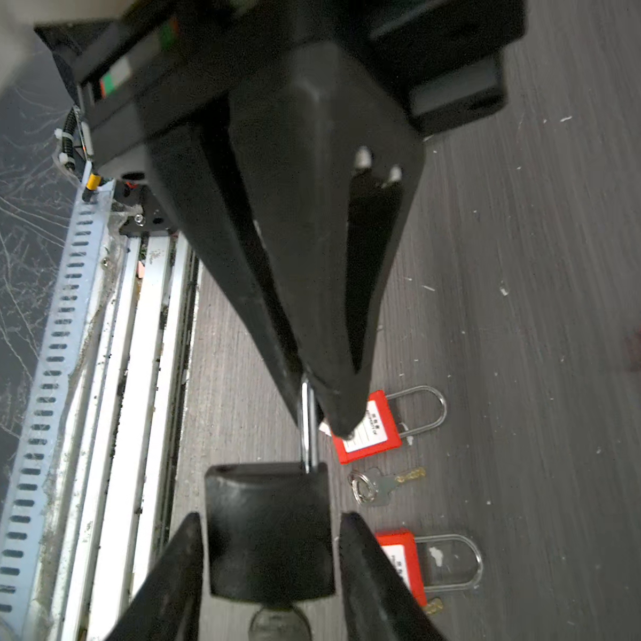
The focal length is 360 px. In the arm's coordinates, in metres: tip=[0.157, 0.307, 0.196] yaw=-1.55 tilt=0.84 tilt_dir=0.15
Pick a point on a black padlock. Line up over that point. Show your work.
Black padlock: at (267, 533)
Going straight down, the gripper lands at: (270, 528)
Gap right in the image ≈ 0.001 m
Gap up in the image ≈ 0.000 m
Image right, in the arm's axes = (cos(yaw), sin(yaw)) = (cos(-1.55), sin(-1.55)) = (0.021, -1.000)
Image up, in the arm's axes = (-sin(yaw), cos(yaw)) = (1.000, 0.021)
Move = gap right × image right + gap up × image up = 0.001 × (0.021, -1.000) + 0.000 × (1.000, 0.021) = (0.000, -0.001) m
Goal = tip + move = (0.157, 0.307) + (0.000, -0.001) = (0.157, 0.306) m
Length of the move = √(0.000² + (-0.001)²) = 0.001 m
Lined up before the move (within 0.02 m)? 0.001 < 0.02, so yes
